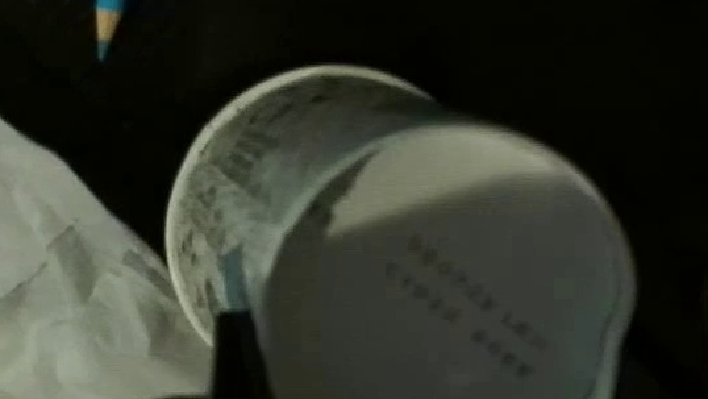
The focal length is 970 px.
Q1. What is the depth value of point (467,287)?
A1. Roughly 6.3 in from the viewpoint.

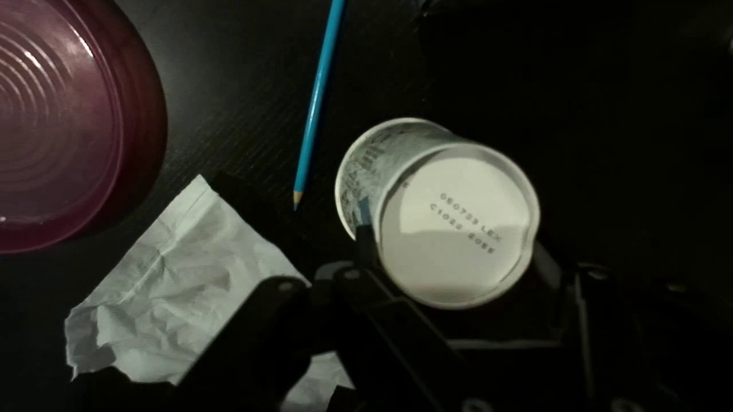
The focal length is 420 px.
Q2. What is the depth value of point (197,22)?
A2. Roughly 9.8 in from the viewpoint.

